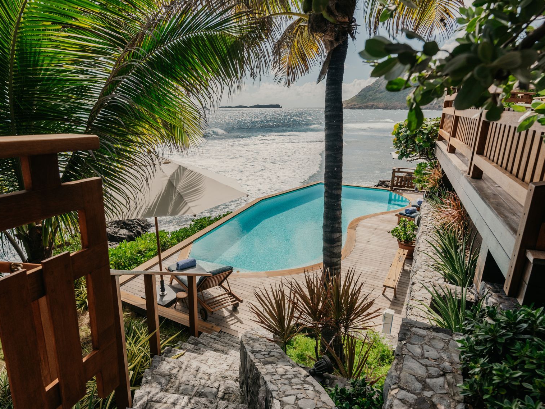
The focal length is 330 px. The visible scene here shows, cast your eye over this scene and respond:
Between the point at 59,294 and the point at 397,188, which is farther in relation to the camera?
the point at 397,188

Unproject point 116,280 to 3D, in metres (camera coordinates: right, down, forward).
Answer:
(-1.29, 0.63, 2.63)

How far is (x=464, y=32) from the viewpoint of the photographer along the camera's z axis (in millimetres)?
1177

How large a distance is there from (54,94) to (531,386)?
3.89m

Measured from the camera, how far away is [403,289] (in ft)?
23.6

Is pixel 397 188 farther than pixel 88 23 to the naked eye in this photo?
Yes

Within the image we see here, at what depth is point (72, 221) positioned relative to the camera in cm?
312

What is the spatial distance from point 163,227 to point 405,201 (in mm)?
11696

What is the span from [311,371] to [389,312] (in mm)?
2064

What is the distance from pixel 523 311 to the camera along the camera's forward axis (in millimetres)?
2281

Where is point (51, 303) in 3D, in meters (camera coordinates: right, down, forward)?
(-0.85, 0.38, 1.21)

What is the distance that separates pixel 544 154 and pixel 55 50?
3.89 metres

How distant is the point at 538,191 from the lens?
2333 millimetres

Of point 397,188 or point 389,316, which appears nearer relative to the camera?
point 389,316

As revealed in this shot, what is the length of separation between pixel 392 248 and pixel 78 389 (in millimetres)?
8995

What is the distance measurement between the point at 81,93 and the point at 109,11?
80cm

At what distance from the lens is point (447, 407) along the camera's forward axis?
93.5 inches

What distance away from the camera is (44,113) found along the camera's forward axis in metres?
2.70

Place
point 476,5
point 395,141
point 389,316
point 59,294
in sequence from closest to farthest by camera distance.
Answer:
point 476,5, point 59,294, point 389,316, point 395,141

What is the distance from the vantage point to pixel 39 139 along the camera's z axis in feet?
3.60

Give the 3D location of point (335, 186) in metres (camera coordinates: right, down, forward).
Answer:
(0.90, -0.25, 4.88)

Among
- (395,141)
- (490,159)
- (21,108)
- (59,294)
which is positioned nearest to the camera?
(59,294)

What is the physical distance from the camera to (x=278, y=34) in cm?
516
